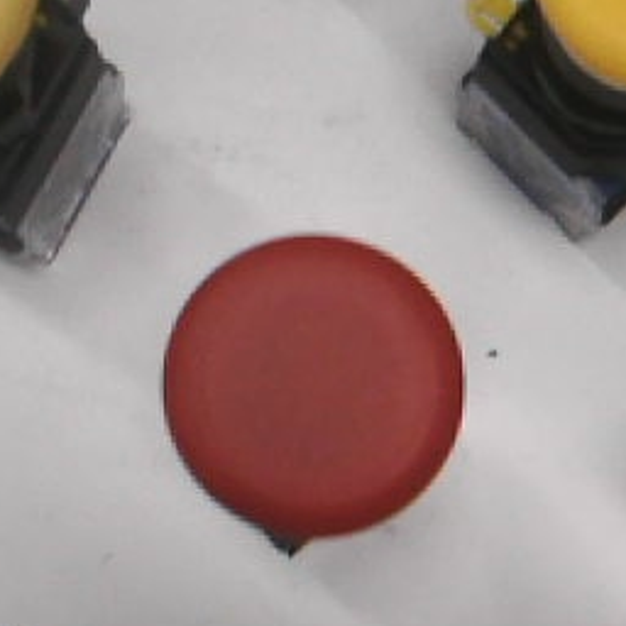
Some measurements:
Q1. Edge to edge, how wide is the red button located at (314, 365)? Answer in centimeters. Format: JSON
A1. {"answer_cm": 3.8}

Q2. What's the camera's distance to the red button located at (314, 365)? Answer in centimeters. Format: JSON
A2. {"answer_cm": 15.1}

